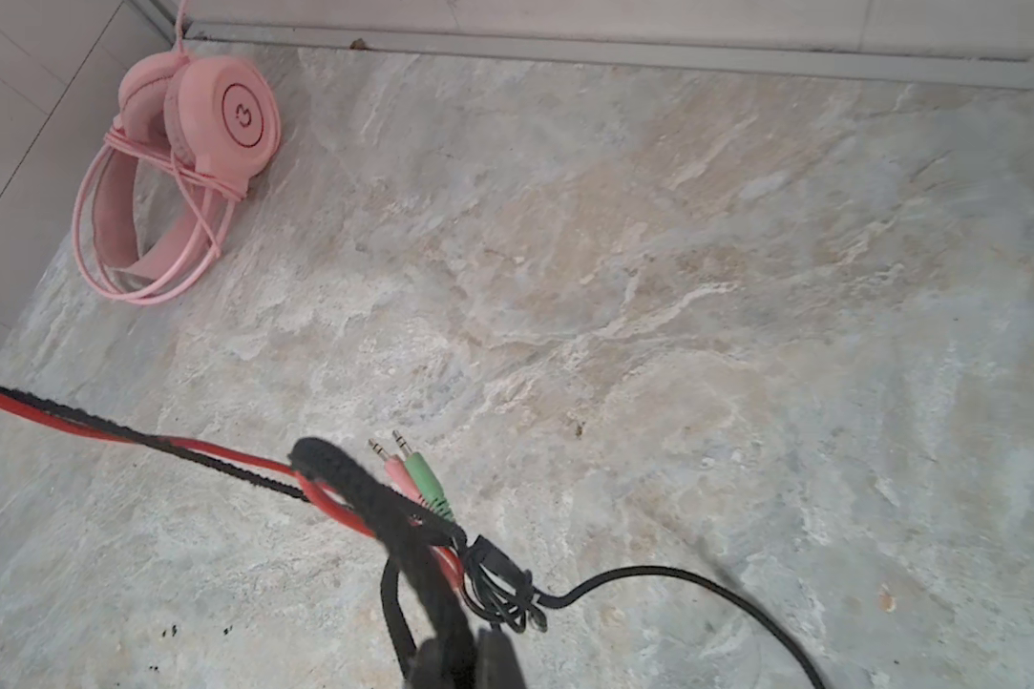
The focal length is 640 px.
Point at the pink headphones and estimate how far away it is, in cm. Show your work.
Position in the image: (196, 125)
Edges: (118, 97), (259, 172)
Size in pixels = sqrt((259 - 118)^2 + (172 - 97)^2) = 160 px
Physical size: about 14.4 cm
Distance = focal length * physical size / size in pixels = 640 * 14.4 / 160 = 57.6 cm
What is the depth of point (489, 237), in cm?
49.4
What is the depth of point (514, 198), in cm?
49.9
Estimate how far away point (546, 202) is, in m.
0.487
